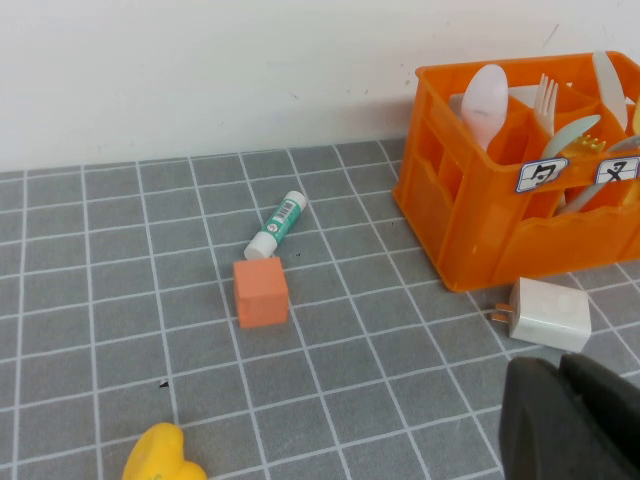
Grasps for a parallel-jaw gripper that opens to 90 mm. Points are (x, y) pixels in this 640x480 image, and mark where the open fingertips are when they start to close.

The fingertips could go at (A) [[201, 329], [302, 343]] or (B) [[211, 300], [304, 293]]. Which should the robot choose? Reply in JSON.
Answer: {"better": "B", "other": "slips"}

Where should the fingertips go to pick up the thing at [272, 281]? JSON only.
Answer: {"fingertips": [[221, 305], [296, 297]]}

